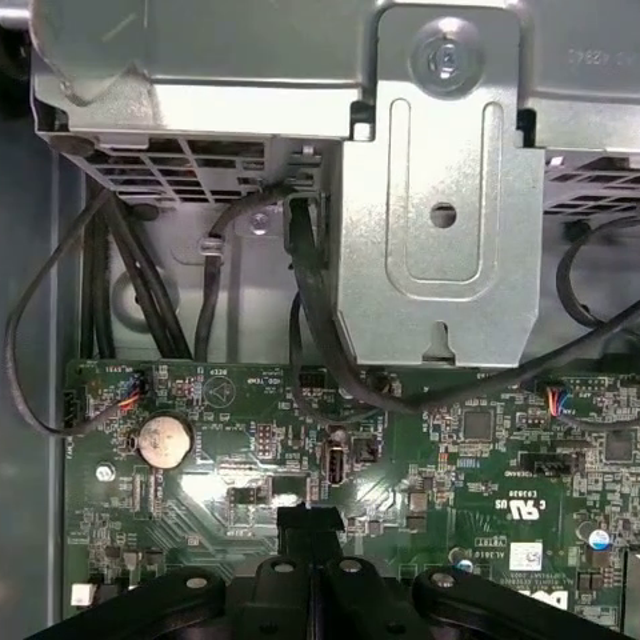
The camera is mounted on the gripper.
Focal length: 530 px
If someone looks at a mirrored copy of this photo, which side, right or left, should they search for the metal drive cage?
Left.
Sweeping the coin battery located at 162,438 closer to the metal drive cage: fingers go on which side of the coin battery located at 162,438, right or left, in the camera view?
Left.
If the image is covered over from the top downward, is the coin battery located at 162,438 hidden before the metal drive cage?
No.
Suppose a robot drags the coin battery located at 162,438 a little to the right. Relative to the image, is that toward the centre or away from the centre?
Toward the centre.
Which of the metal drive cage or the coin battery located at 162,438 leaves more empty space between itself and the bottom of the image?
The metal drive cage.
